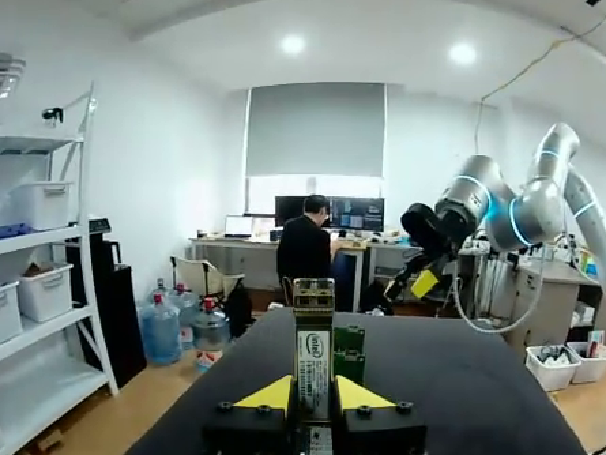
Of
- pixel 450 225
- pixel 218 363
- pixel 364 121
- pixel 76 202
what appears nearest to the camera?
pixel 450 225

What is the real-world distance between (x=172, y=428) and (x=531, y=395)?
2.111 ft

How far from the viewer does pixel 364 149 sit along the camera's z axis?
3.070 meters

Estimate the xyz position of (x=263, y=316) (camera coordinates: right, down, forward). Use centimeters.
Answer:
(-11.6, 25.5, 79.3)

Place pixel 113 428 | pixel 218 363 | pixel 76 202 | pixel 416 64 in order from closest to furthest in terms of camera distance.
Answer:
pixel 218 363 < pixel 113 428 < pixel 76 202 < pixel 416 64

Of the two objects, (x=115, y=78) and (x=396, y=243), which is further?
(x=396, y=243)

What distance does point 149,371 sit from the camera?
1.540 m

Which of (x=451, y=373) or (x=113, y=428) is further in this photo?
(x=113, y=428)

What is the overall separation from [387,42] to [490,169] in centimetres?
219.9

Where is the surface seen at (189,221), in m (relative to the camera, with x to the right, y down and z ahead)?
(-1.157, -0.089, 2.790)

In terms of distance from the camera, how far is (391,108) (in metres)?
2.981

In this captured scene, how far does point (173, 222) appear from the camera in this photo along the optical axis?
2.534 m

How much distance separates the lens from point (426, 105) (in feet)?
9.413

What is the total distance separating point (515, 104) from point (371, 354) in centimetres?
351.3

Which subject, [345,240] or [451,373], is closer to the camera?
[451,373]

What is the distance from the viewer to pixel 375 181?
308.6 cm

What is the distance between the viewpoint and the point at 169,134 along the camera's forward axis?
2397mm

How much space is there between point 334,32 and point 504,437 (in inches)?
103.51

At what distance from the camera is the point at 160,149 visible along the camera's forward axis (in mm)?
2299

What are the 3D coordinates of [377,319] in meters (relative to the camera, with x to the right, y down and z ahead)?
(0.216, 0.260, 0.771)

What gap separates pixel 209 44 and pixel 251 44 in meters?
0.382

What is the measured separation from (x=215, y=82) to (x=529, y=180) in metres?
3.387

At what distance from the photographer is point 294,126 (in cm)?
325.6
